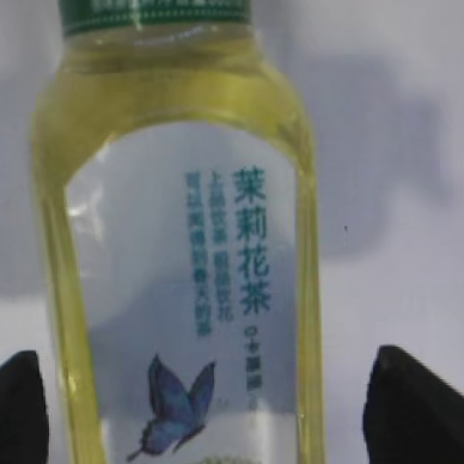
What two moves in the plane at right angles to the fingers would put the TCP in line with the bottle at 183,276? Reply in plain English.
4 mm left and 22 mm up to line up with the bottle at 183,276.

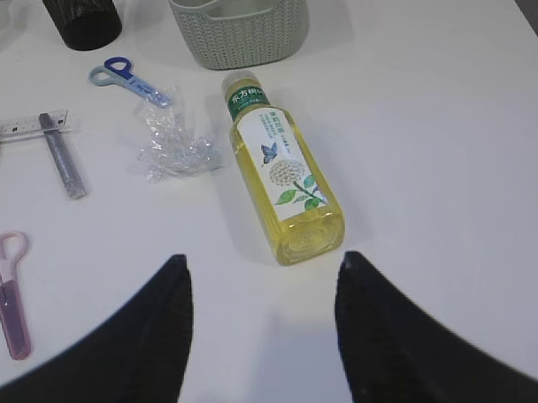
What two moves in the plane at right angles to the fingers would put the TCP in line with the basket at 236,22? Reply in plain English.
18 mm left and 30 mm up to line up with the basket at 236,22.

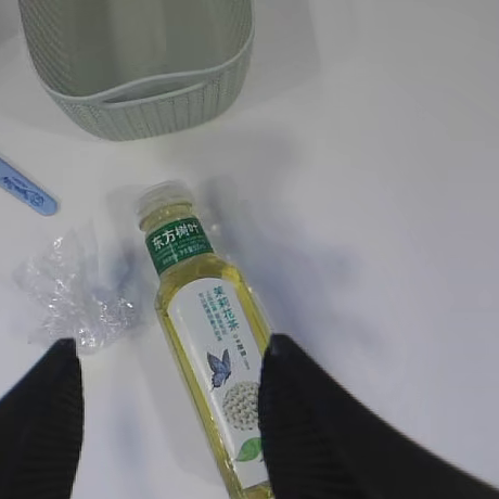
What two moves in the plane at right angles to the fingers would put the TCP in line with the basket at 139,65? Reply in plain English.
16 mm left and 22 mm up to line up with the basket.

